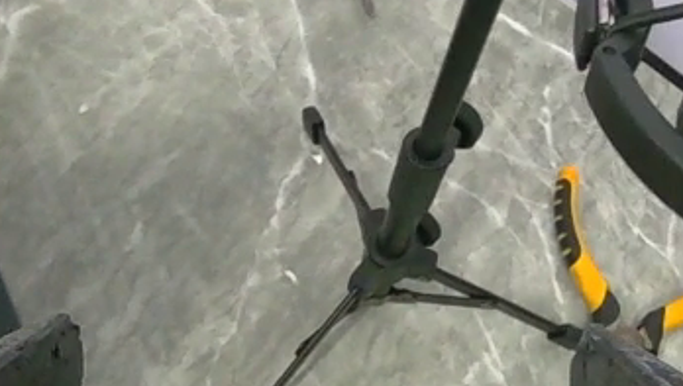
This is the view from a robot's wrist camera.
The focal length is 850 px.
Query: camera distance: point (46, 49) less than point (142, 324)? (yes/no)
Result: No
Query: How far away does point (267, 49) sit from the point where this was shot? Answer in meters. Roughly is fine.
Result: About 0.51m
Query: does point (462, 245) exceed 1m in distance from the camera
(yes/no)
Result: No
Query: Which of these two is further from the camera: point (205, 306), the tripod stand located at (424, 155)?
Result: Point (205, 306)
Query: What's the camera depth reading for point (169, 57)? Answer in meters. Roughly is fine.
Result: About 0.50m
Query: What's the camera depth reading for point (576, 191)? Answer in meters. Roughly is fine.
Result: About 0.47m
